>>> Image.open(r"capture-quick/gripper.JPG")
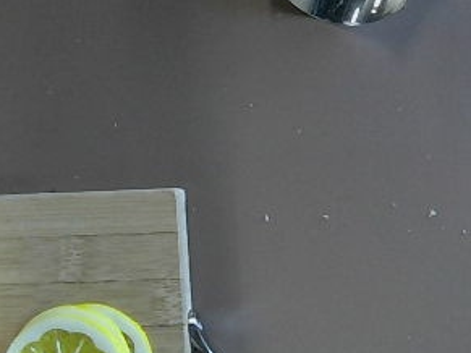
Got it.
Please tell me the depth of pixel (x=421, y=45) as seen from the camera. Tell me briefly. About 35.8 centimeters.
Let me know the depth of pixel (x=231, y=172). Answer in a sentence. I'd estimate 37.1 centimeters.
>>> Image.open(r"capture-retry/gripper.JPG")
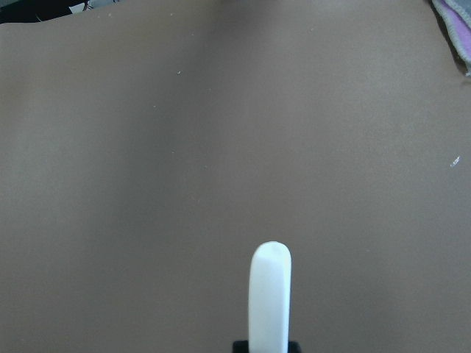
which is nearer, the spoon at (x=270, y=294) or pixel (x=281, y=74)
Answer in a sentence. The spoon at (x=270, y=294) is closer.
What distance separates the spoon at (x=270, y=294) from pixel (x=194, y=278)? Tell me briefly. Roughly 15.4 centimeters.
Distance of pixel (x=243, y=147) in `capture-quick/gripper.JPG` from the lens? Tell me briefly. Somewhere near 37.0 centimeters.
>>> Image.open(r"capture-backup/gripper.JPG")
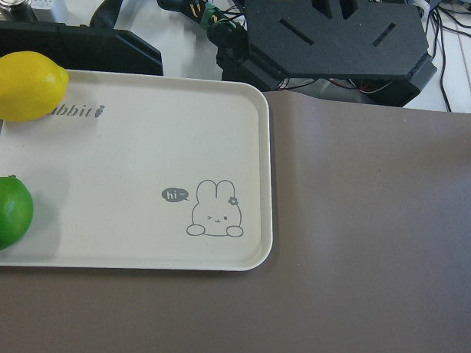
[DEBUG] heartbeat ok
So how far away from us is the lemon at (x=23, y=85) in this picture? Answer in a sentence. That's 35.1 centimeters.
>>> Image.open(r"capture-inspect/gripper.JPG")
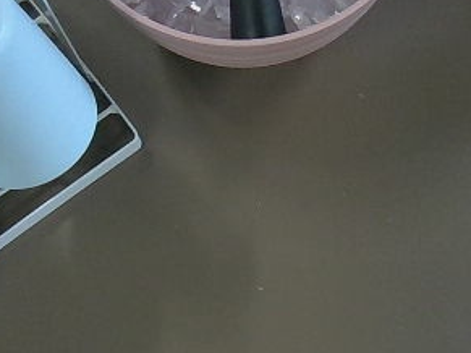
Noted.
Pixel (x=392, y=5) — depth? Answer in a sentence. It's 49.3 centimeters away.
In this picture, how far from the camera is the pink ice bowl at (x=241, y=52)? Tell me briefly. Maybe 39.5 centimeters.
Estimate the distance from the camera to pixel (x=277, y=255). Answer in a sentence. Its depth is about 44.8 centimeters.
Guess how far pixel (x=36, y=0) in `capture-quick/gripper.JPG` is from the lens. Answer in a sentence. Its depth is about 38.1 centimeters.
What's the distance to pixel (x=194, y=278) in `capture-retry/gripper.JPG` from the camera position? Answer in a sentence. The camera is 27.3 centimeters from pixel (x=194, y=278) in `capture-retry/gripper.JPG`.
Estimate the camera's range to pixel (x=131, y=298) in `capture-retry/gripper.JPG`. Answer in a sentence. It's 27.8 centimeters away.
